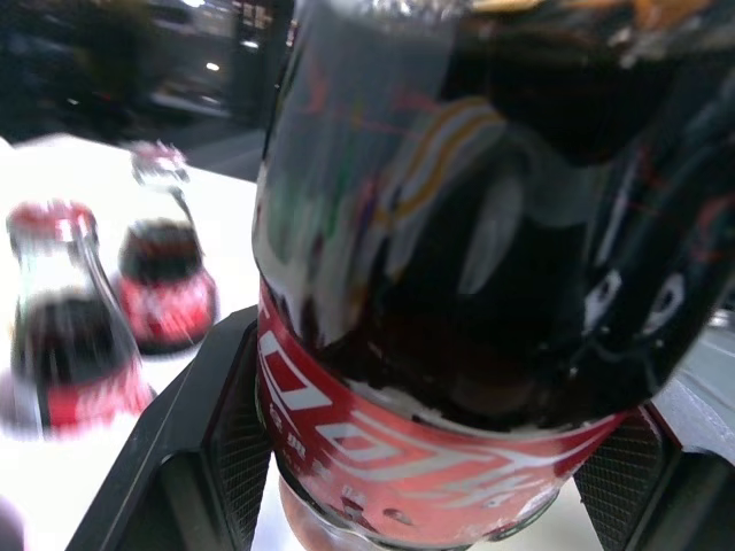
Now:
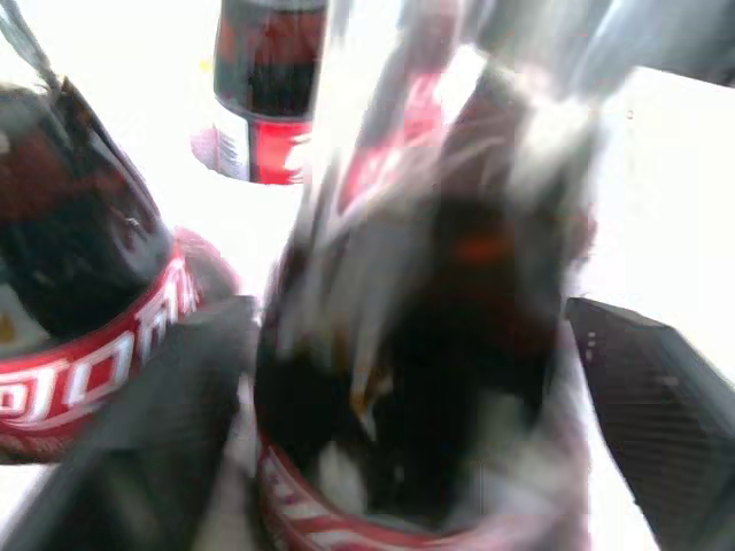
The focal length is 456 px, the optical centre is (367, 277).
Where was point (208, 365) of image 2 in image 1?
on the gripper
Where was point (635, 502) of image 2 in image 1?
out of view
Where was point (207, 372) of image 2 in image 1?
on the gripper
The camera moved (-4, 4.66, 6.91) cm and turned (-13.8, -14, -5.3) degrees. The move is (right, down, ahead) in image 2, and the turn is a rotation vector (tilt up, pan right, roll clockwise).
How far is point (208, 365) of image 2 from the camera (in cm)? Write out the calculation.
Match in image 1: it moves with the camera, so can't triangulate
Estimated depth ~ 7.6 cm
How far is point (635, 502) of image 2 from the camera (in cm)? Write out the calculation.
Match in image 1: out of view, so can't triangulate
Estimated depth ~ 7.3 cm
